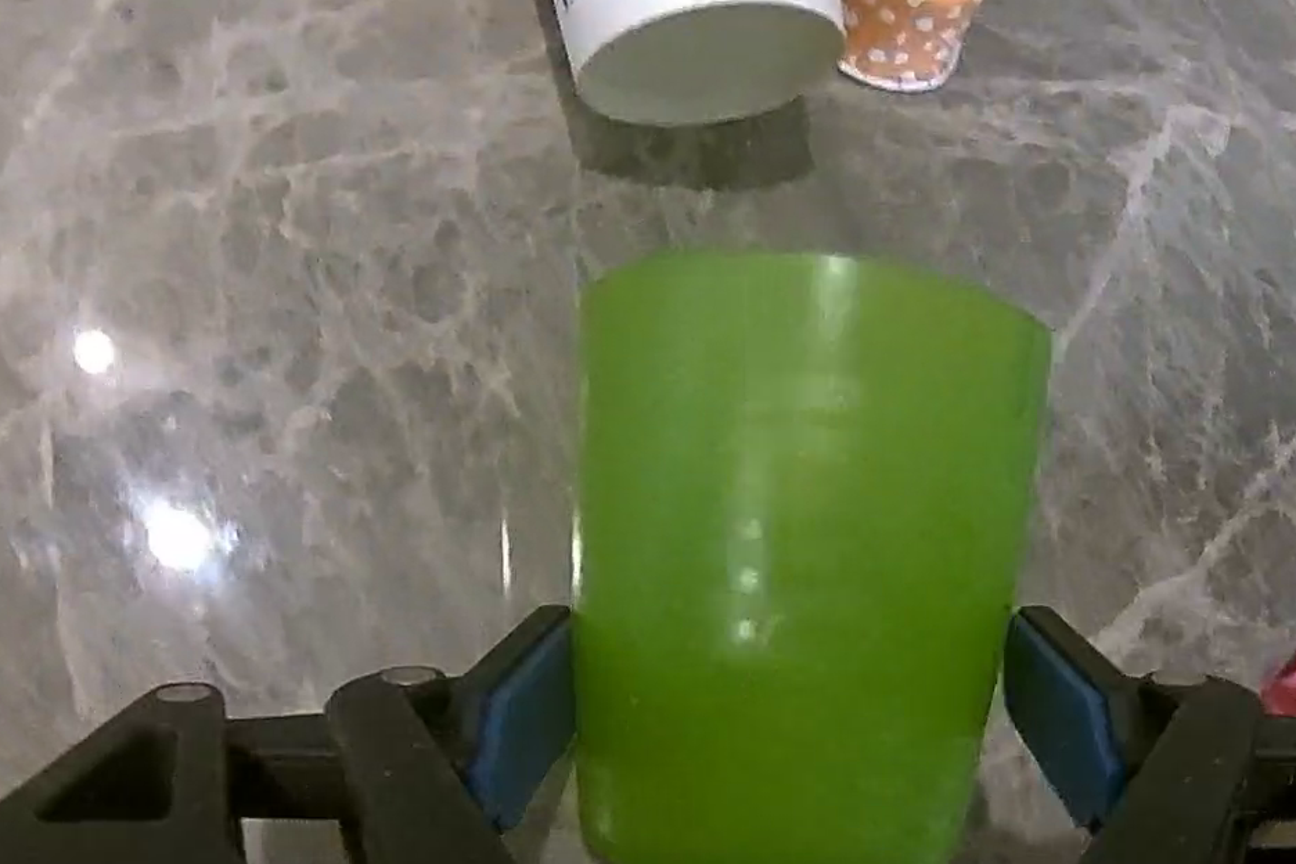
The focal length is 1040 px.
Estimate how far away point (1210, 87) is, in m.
0.30
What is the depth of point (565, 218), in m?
0.19
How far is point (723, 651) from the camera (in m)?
0.12
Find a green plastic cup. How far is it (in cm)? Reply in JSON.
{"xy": [812, 438], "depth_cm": 11.7}
